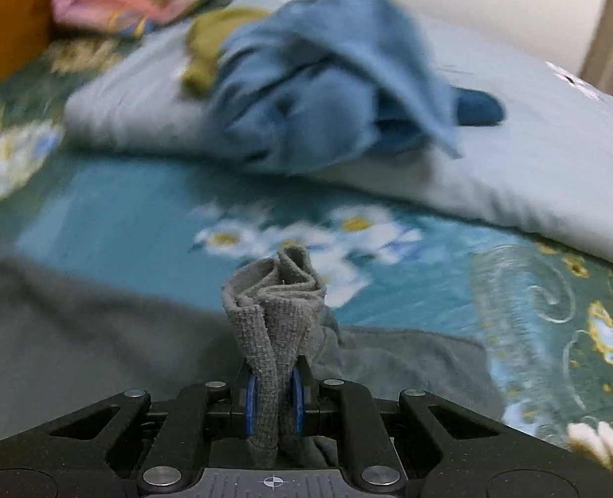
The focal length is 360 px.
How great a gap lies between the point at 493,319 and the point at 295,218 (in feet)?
0.739

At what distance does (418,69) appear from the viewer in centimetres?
33.5

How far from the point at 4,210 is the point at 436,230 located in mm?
529

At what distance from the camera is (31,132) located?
18.38 inches

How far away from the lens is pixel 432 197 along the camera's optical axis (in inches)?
15.59

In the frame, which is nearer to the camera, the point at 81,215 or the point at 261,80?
the point at 261,80

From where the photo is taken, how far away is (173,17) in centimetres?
78.1

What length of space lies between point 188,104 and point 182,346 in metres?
0.283

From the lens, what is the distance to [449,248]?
37.5 centimetres

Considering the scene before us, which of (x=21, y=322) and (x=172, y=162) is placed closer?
(x=21, y=322)

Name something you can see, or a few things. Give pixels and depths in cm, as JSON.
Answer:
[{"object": "grey trousers", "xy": [272, 309], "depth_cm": 12.1}]

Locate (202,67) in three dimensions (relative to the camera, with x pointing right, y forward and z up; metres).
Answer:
(-0.122, 0.404, 0.227)

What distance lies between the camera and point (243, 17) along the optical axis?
0.587 meters

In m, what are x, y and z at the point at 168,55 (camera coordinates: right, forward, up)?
(-0.218, 0.520, 0.328)

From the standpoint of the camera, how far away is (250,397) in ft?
0.312

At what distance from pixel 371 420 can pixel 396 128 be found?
0.339 meters

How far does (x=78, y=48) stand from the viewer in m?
0.714

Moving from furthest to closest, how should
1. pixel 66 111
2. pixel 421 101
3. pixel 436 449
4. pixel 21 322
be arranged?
pixel 66 111
pixel 421 101
pixel 21 322
pixel 436 449
